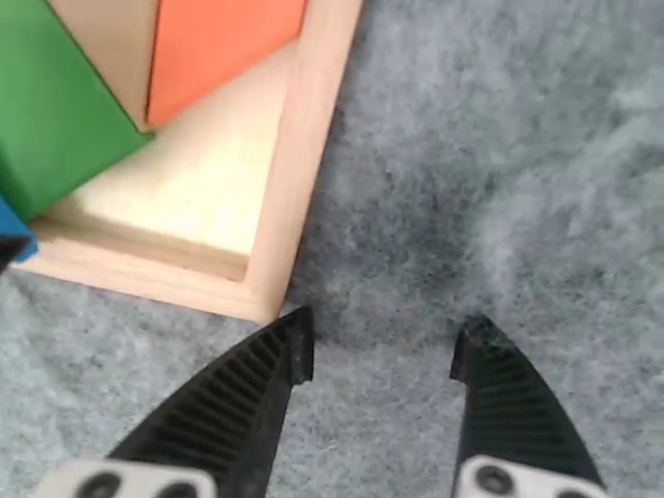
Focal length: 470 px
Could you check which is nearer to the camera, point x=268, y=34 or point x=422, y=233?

point x=268, y=34

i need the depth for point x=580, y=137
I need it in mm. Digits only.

101

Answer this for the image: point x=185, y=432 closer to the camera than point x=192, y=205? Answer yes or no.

yes

